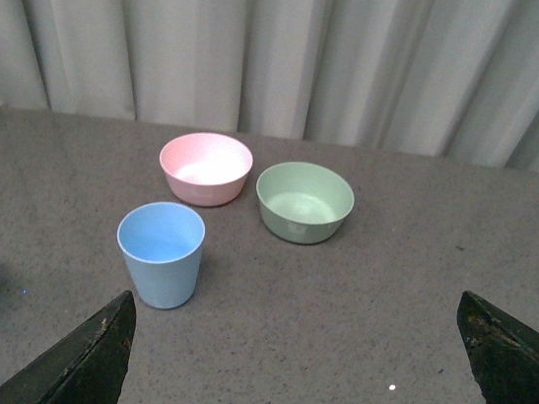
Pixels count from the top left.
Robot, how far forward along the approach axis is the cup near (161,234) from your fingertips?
24.8 centimetres
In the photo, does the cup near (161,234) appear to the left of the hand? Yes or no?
yes
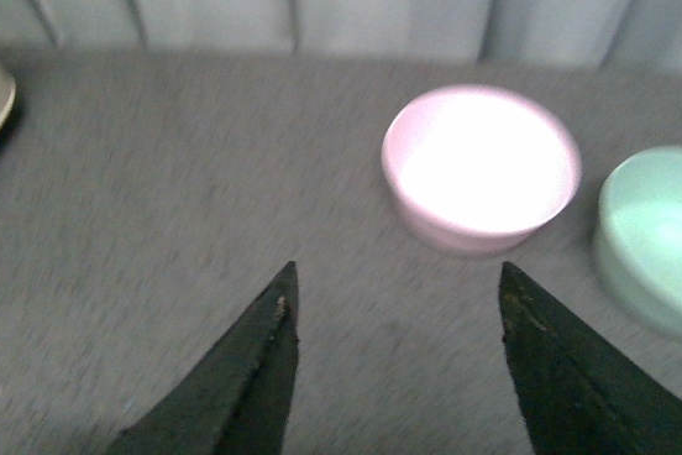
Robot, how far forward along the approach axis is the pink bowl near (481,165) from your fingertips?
23.6 centimetres
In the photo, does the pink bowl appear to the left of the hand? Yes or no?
no
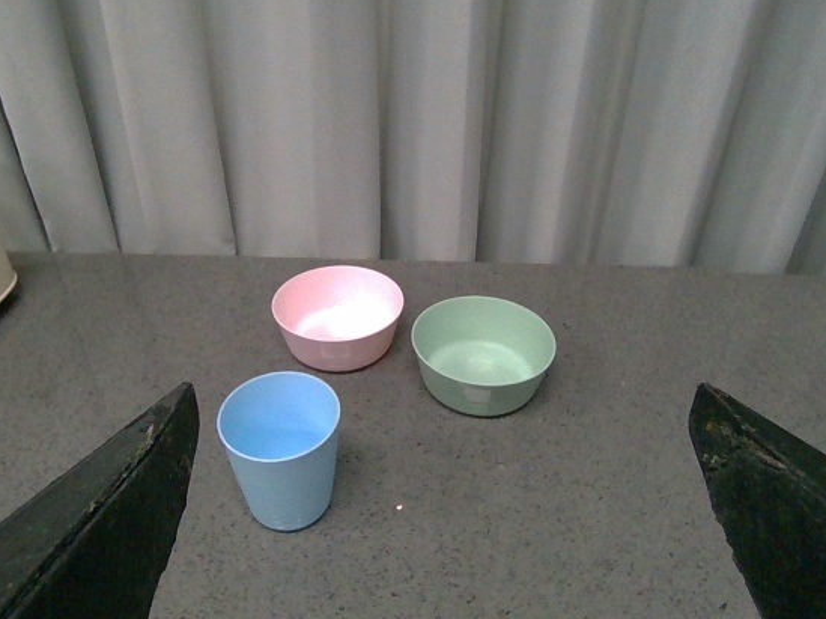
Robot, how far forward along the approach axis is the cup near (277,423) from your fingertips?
22.9 centimetres
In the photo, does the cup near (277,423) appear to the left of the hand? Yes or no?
yes
